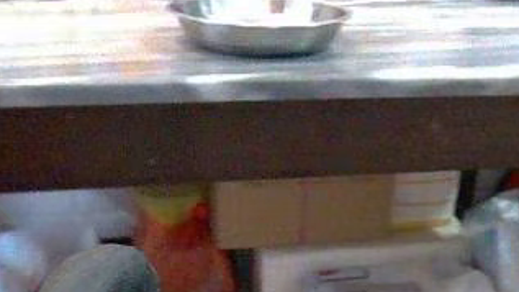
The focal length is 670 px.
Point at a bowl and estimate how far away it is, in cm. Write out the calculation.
Position in the image: (264, 27)
Edges: (180, 25), (341, 25)
Apparent size = 341 − 180 = 161 px
Real size ≈ 12.9 cm
Distance = focal length × real size ÷ apparent size = 670 × 12.9 ÷ 161 = 53.7 cm
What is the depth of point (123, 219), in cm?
116.2
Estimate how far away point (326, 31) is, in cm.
53.9
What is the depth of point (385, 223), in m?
1.125
